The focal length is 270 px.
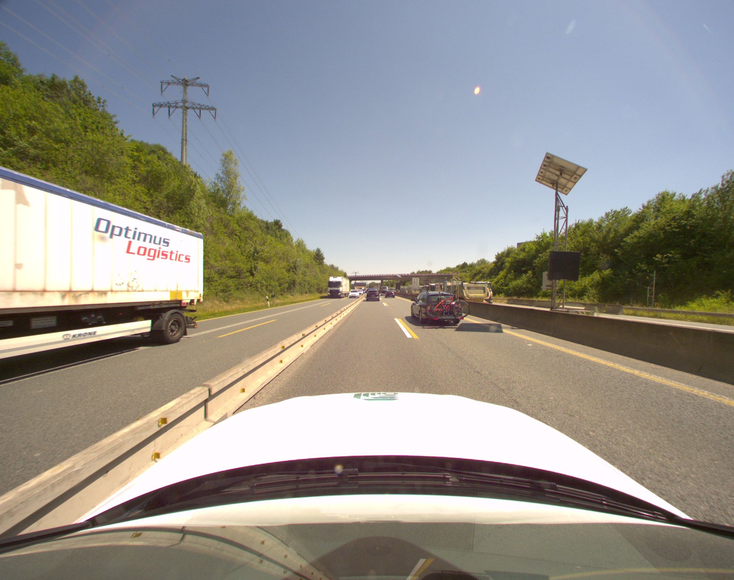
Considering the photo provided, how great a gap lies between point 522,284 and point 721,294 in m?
28.6

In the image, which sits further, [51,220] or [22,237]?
[51,220]

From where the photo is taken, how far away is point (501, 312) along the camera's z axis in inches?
515

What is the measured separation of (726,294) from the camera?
22.2 m

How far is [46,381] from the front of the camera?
468 cm

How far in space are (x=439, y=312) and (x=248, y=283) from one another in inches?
950

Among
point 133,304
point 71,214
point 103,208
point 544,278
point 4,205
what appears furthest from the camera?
point 544,278

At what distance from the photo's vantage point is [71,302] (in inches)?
206

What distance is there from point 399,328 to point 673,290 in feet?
113

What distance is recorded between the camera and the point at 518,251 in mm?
63263

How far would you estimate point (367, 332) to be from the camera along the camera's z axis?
390 inches

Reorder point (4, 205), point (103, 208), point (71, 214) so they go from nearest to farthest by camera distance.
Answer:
point (4, 205) → point (71, 214) → point (103, 208)

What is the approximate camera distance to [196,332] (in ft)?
29.8

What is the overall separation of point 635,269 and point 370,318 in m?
38.6

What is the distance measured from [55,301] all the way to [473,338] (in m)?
9.62

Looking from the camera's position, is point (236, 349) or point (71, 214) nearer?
point (71, 214)

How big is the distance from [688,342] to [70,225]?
12019 millimetres

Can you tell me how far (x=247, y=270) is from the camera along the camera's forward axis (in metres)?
29.0

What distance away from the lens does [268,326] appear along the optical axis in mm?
11756

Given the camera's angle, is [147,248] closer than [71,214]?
No

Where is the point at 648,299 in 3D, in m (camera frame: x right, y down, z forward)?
(29.27, 1.19, 29.04)

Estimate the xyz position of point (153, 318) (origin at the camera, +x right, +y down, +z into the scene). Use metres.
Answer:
(-6.26, 0.86, 7.88)

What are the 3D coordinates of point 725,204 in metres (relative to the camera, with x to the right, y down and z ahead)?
(31.83, -7.42, 24.72)
